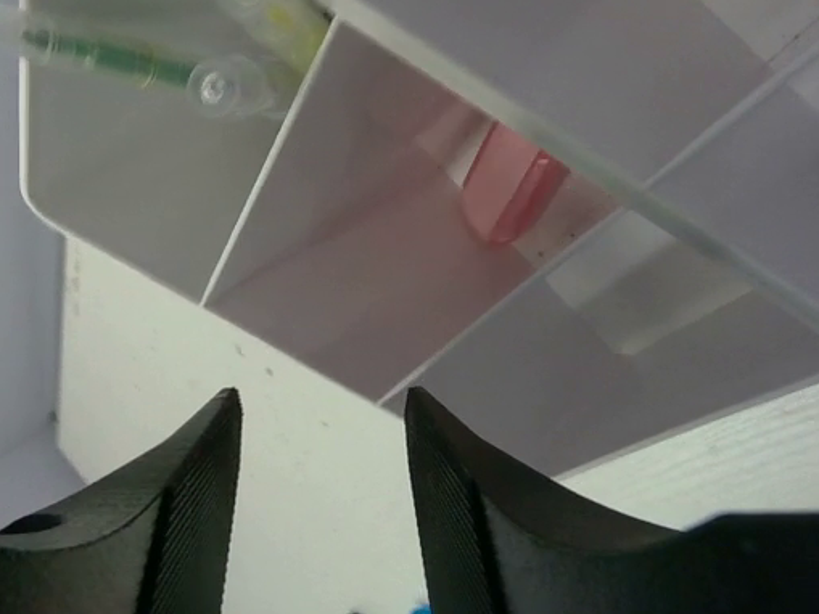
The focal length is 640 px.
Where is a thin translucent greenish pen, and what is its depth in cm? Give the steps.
Pixel: (145, 65)
Endpoints: (32, 30), (187, 80)
Apparent size = √((187 − 32)² + (80 − 30)²) = 163 px
Real size ≈ 3.4 cm
Distance from the camera = focal length × real size / apparent size = 640 × 3.4 / 163 = 13.3 cm
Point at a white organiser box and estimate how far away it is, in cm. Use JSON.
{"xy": [649, 45], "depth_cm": 12.5}
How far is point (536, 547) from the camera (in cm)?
6.1
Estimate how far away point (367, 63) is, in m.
0.115
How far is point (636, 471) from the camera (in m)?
0.240
